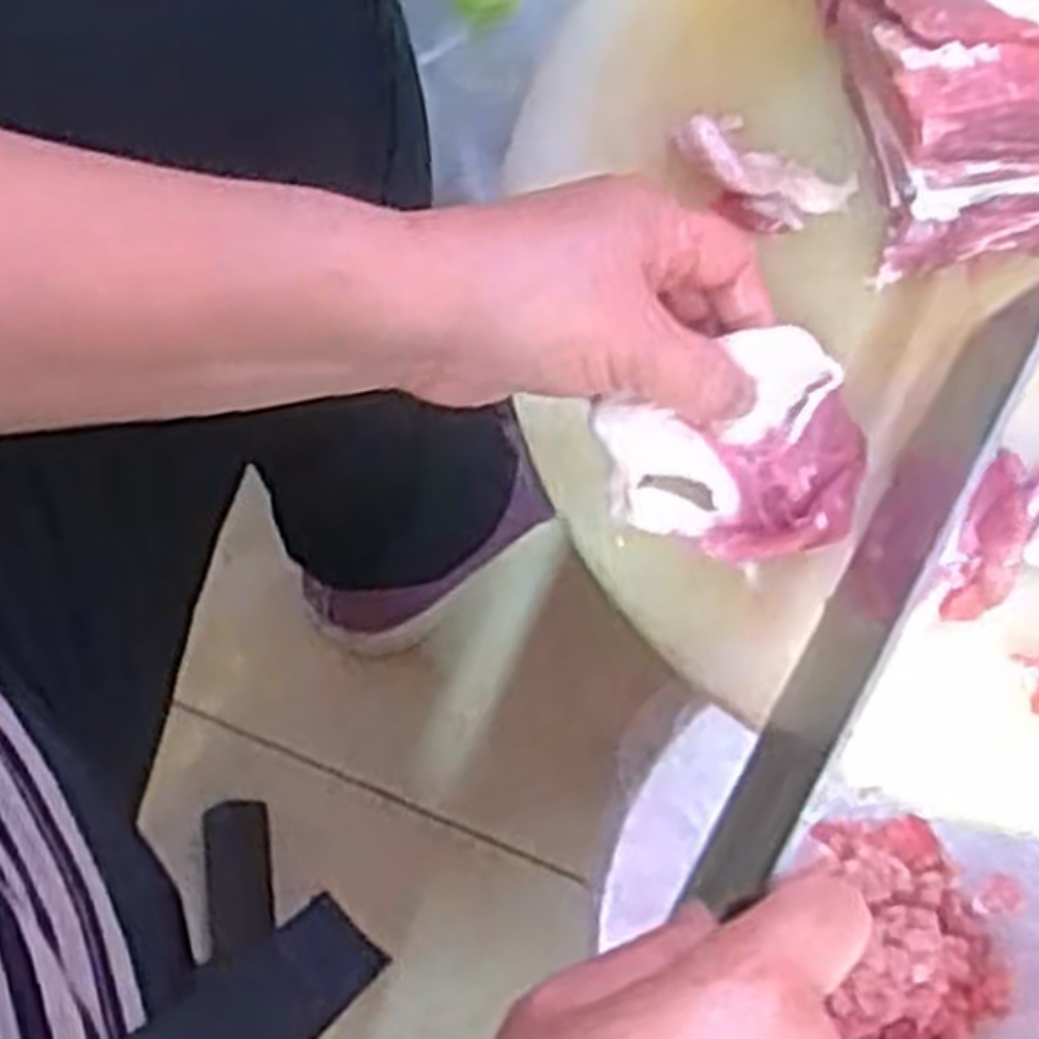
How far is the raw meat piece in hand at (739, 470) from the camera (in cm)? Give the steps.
Edges: (596, 436), (863, 436)
True span ≈ 8.3 cm
Apparent span = 863 − 596 = 267 px
Focal length ≈ 1410 px
Distance from the camera = focal length × true span / apparent span = 1410 × 8.3 / 267 = 43.8 cm
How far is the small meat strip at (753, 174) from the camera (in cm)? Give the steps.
Edges: (676, 128), (840, 210)
True span ≈ 6.6 cm
Apparent span = √((840 − 676)² + (210 − 128)²) = 183 px
Distance from the camera = focal length × true span / apparent span = 1410 × 6.6 / 183 = 50.9 cm
